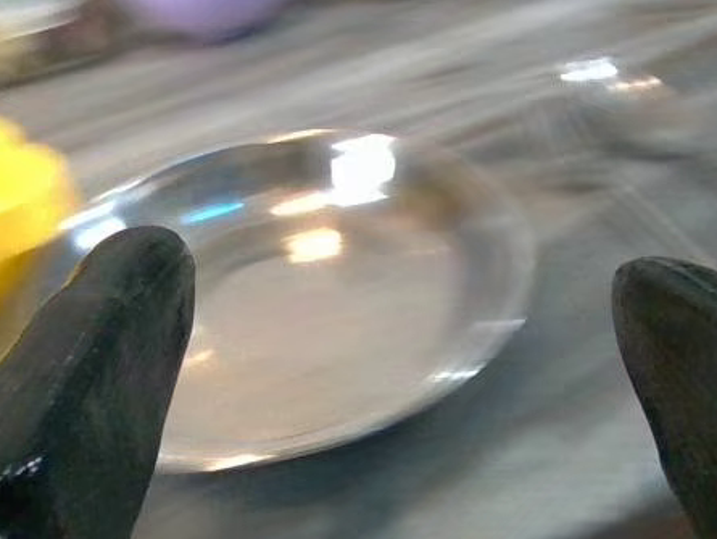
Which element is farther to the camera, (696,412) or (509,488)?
(509,488)

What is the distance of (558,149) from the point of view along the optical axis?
0.301 metres

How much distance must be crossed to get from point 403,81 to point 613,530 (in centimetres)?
27.7

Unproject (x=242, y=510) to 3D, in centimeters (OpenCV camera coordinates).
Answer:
(-3.1, 6.4, 17.8)

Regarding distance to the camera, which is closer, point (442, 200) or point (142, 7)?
point (442, 200)

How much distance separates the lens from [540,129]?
1.034 feet

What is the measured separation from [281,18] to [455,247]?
32.5cm

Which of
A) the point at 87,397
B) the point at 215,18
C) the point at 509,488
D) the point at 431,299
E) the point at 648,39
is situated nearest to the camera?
the point at 87,397

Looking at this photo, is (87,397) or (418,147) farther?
(418,147)

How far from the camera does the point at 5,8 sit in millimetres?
419

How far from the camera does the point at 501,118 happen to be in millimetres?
330

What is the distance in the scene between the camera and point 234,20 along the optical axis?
0.466 metres

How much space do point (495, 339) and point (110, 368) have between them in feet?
0.481

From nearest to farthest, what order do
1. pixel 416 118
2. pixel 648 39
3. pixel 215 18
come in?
pixel 416 118
pixel 648 39
pixel 215 18

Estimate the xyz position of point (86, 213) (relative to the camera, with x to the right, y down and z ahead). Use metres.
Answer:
(-0.097, -0.020, 0.233)

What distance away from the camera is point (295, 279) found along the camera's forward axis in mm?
240

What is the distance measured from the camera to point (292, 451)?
156mm

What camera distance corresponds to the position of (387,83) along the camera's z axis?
0.381m

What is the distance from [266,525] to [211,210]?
123mm

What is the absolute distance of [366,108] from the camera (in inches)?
14.00

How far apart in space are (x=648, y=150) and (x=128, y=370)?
28.0 centimetres

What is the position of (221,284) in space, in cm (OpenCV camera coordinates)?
(-5.0, 0.5, 24.1)

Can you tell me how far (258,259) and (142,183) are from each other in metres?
0.052
